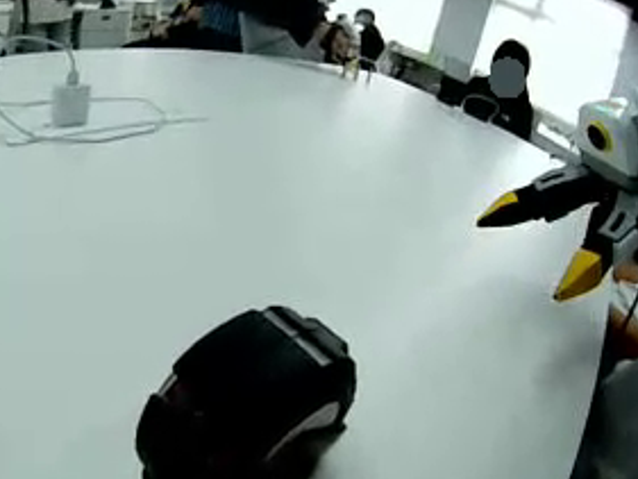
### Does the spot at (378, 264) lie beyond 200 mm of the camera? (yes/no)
yes

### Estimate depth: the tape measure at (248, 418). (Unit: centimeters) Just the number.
13.9

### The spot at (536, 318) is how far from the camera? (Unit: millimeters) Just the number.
450

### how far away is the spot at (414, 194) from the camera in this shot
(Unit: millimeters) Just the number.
646

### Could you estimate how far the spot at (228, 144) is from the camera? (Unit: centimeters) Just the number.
60.5

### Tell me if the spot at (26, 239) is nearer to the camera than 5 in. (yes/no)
no

